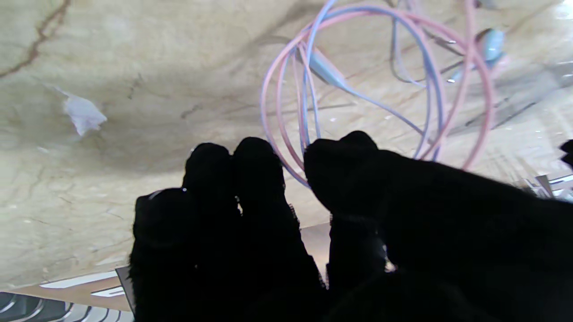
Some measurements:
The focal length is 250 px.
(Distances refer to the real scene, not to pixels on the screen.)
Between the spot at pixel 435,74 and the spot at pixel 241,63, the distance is 5.1 in.
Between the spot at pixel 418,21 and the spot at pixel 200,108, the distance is 4.9 in.
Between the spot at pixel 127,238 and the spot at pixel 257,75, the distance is 11.5 in.
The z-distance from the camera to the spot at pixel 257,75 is 5.1 in.
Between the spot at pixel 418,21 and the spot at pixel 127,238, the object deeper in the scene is the spot at pixel 127,238.
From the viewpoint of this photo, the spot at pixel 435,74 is 6.4 in away.
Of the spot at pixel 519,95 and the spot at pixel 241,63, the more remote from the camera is the spot at pixel 519,95.
